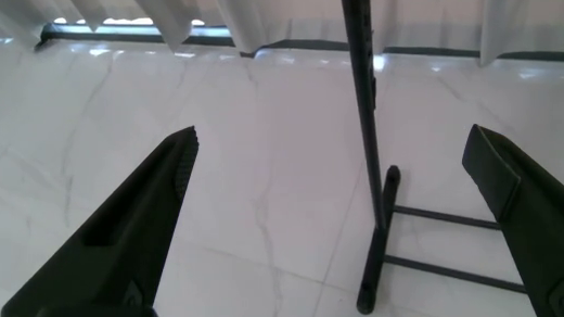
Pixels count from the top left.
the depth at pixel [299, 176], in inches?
About 42.8 in.

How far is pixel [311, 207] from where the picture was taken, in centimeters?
The depth is 100.9 cm.

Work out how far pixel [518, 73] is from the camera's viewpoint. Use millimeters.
Approximately 1114 mm.

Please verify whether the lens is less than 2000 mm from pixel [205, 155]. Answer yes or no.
Yes.

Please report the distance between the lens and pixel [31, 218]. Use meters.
Somewhere near 1.272 m.

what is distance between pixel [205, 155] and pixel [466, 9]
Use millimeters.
Close to 1004 mm.

